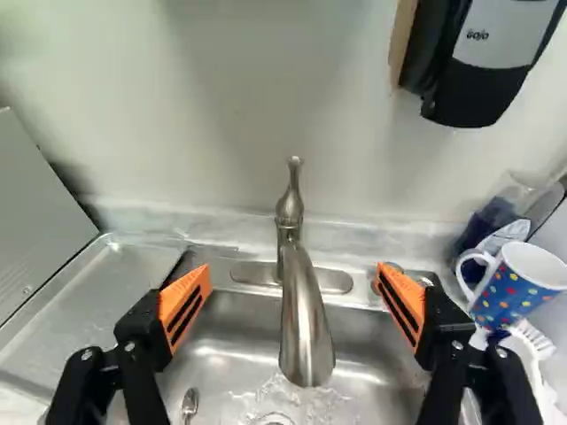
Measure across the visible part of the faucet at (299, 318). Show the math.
True span ≈ 23.7 cm
Edges: (278, 200), (311, 386)
Apparent span = √((311 - 278)² + (386 - 200)²) = 189 px
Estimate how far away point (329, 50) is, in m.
0.287
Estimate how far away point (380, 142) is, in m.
0.355
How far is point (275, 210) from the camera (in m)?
0.478
